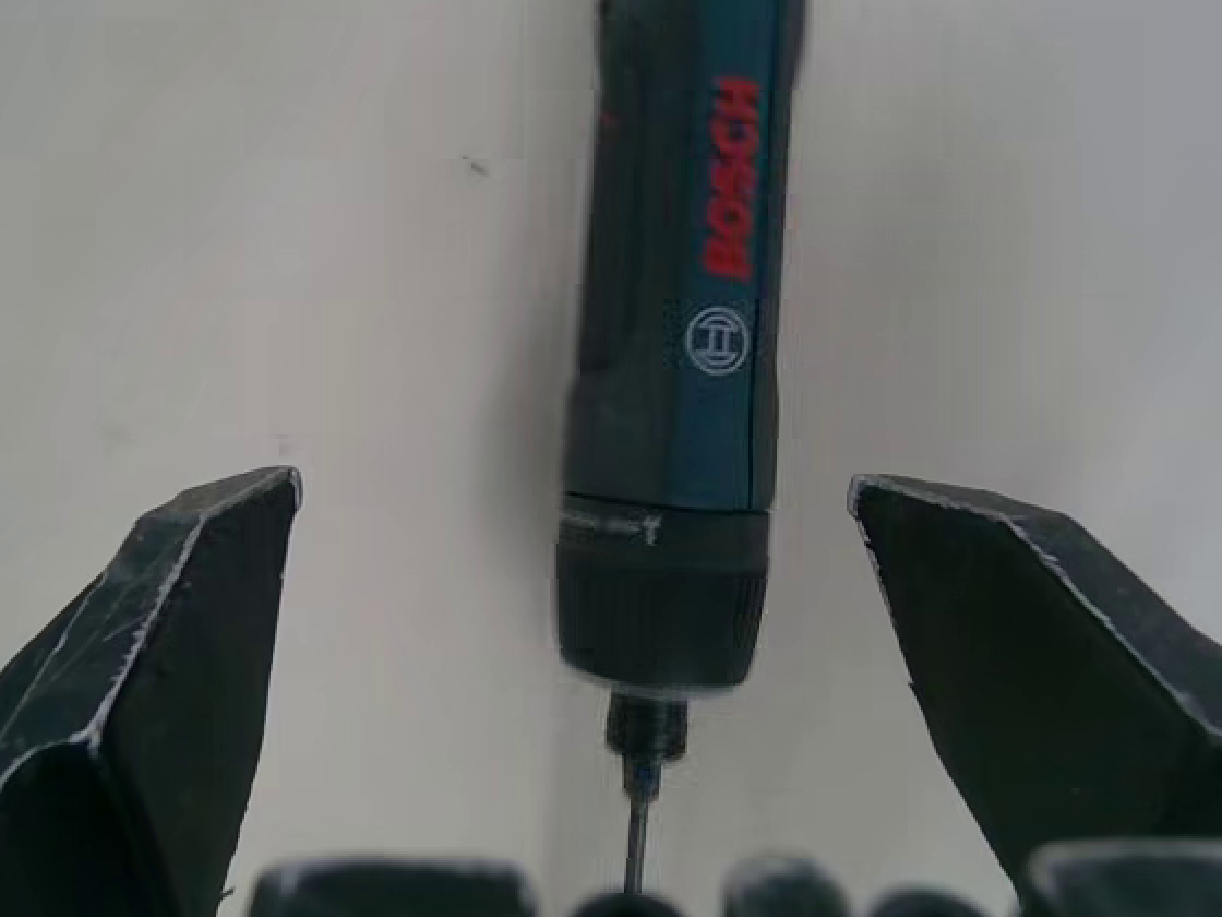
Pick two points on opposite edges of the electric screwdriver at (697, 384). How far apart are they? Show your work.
Physical size ≈ 3.4 cm
Edge pixels: (577, 375), (778, 391)
Size in the image = √((778 - 577)² + (391 - 375)²) = 202 px
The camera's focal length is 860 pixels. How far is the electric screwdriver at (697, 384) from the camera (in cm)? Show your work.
Distance from the camera = focal length · physical size / size in the image = 860 · 3.4 / 202 = 14.5 cm
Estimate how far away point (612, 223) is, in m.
0.15
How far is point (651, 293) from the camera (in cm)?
14.2
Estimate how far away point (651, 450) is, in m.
0.14
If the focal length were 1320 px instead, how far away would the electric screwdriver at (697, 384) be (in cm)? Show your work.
Distance from the camera = focal length · physical size / size in the image = 1320 · 3.4 / 202 = 22.2 cm
